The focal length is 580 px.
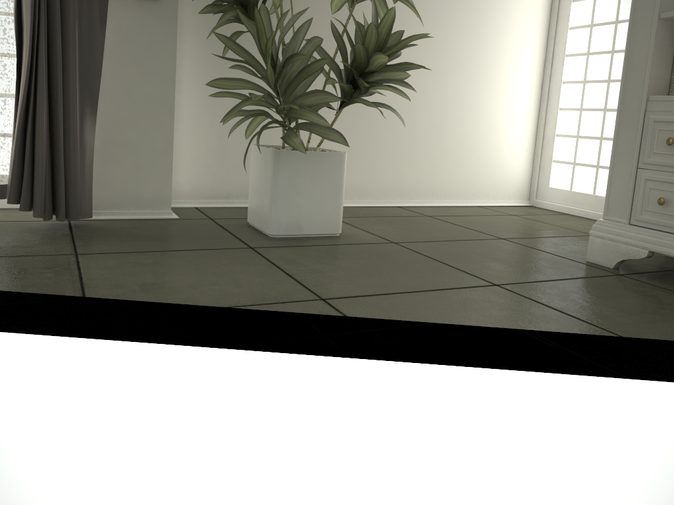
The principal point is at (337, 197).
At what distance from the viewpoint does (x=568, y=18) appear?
369 cm

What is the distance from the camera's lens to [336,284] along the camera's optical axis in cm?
173

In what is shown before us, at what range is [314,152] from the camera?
2345 mm

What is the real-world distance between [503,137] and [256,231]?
2.04 metres

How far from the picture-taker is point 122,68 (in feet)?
7.96

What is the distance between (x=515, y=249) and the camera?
2.44m

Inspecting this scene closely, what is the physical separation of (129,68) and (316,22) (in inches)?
42.3

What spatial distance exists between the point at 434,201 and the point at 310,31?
1281mm

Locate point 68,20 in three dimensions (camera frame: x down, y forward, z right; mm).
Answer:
(-638, 2092, -966)

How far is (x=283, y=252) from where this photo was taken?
209 centimetres

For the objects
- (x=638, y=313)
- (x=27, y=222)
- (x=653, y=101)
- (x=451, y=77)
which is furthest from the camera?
(x=451, y=77)

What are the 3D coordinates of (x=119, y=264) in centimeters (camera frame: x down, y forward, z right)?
(21, 178, -67)

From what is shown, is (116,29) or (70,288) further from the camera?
(116,29)

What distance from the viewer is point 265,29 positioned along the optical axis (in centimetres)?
220

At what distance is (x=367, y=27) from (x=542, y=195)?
7.17ft

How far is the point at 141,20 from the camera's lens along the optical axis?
243 cm

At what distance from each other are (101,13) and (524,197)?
2.86 meters

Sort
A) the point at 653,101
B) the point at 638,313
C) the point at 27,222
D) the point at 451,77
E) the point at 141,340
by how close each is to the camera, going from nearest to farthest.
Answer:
the point at 141,340 → the point at 638,313 → the point at 653,101 → the point at 27,222 → the point at 451,77

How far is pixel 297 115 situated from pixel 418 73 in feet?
4.78

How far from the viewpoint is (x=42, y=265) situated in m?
1.71

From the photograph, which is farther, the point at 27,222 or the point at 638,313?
the point at 27,222

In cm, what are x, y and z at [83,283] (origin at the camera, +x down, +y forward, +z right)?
(23, 157, -68)

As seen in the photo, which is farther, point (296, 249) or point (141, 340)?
point (296, 249)
